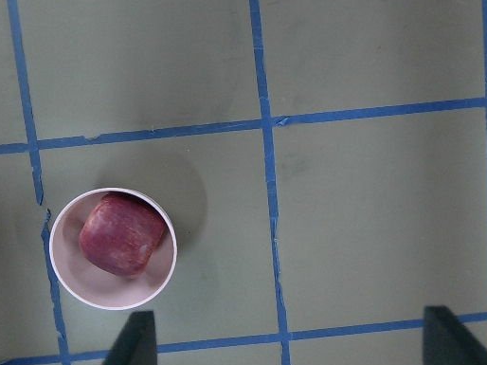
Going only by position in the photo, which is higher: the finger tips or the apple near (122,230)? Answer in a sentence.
In the photo, the apple near (122,230) appears higher than the finger tips.
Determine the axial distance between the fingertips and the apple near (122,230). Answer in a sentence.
Only counting the approach direction, the apple near (122,230) is forward of the fingertip plane by 257 millimetres.
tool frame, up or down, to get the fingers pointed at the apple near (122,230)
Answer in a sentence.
For pointing at the apple near (122,230), the required vertical shift in the tool frame is down.
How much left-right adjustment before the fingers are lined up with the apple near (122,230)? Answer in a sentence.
The sideways correction needed to align the end effector with the apple near (122,230) is 140 millimetres to the left.
